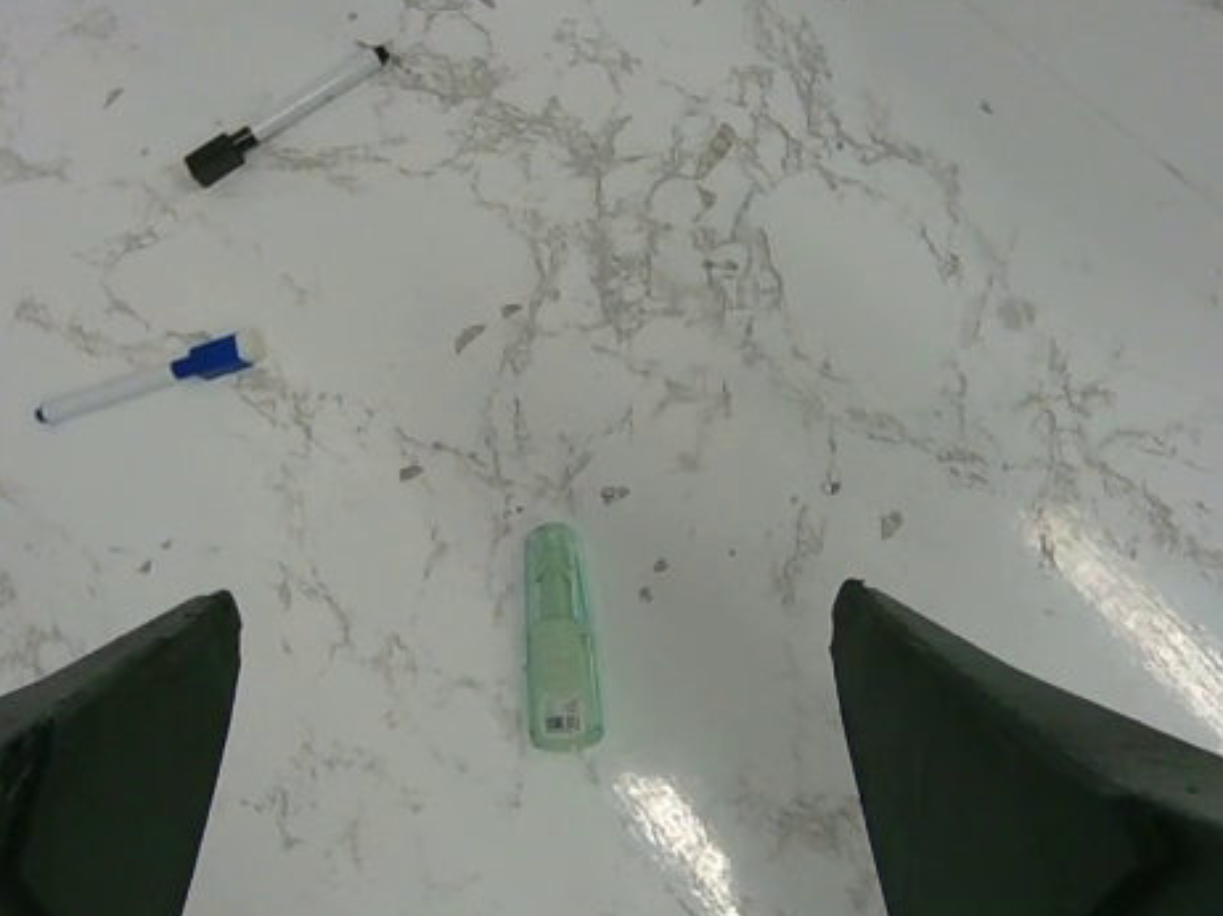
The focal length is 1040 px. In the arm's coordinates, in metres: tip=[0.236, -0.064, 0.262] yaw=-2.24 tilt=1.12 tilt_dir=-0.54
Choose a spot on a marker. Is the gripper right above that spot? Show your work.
Marker: pixel (152, 379)
Spot straight below the gripper: (708, 677)
Offset right in the image: about -0.240 m
Offset up in the image: about 0.133 m
Image right, in the arm's axes = (cos(yaw), sin(yaw)) = (cos(-2.24), sin(-2.24)) = (-0.620, -0.784)
Image up, in the arm's axes = (-sin(yaw), cos(yaw)) = (0.784, -0.620)
Move = offset right * image right + offset up * image up = -0.240 * (-0.620, -0.784) + 0.133 * (0.784, -0.620) = (0.253, 0.106) m
Target = tip + move = (0.236, -0.064) + (0.253, 0.106) = (0.489, 0.042) m
Length of the move = sqrt(0.253^2 + 0.106^2) = 0.274 m
Lined up (within 0.02 m)? 0.274 >= 0.02, so no
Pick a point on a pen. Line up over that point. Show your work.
Pen: pixel (289, 115)
Spot straight below the gripper: (708, 677)
Offset right in the image: about -0.177 m
Offset up in the image: about 0.253 m
Image right, in the arm's axes = (cos(yaw), sin(yaw)) = (cos(-2.24), sin(-2.24)) = (-0.620, -0.784)
Image up, in the arm's axes = (-sin(yaw), cos(yaw)) = (0.784, -0.620)
Move = offset right * image right + offset up * image up = -0.177 * (-0.620, -0.784) + 0.253 * (0.784, -0.620) = (0.308, -0.018) m
Target = tip + move = (0.236, -0.064) + (0.308, -0.018) = (0.544, -0.082) m
Length of the move = sqrt(0.308^2 + (-0.018)^2) = 0.309 m
Lined up to begin with (within 0.02 m)? 0.309 >= 0.02, so no
